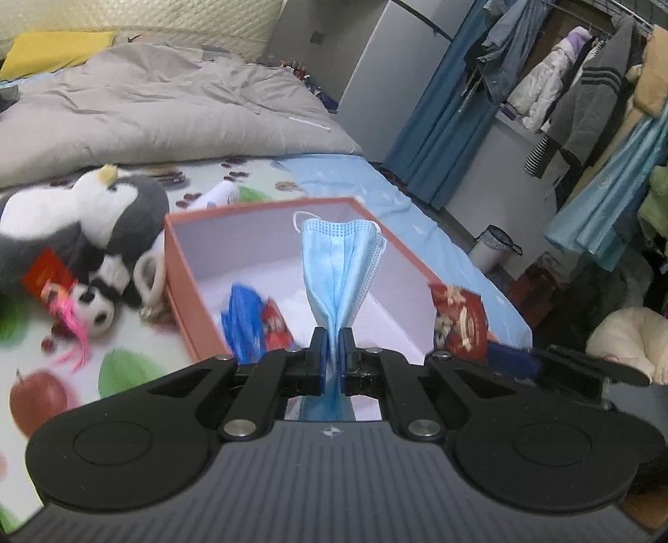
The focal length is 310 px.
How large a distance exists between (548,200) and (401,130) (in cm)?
128.0

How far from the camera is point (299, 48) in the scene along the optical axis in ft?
5.838

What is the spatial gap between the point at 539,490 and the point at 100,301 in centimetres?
37.9

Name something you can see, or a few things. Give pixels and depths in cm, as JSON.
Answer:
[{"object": "pleated light-blue face mask", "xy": [339, 267], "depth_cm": 18.0}, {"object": "open orange-walled cardboard box", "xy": [177, 267], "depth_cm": 29.7}, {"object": "blue packet", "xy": [244, 322], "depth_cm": 32.6}]

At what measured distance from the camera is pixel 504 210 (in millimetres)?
2039

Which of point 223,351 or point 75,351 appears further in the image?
point 75,351

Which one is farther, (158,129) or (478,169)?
(478,169)

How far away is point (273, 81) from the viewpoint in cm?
113.5

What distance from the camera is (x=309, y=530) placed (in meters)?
0.034

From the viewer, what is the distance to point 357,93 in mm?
1831

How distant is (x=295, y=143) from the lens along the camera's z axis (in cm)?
80.8

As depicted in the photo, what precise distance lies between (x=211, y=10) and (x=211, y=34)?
0.162 metres

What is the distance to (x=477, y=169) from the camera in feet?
7.039

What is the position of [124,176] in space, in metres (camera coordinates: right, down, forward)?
(-0.293, -0.120, 0.356)

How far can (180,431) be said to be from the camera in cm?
5.3

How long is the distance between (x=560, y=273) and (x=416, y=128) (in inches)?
61.33

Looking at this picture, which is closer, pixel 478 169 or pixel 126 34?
pixel 126 34

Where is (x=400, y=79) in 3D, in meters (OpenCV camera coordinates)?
(0.473, -1.290, 1.904)
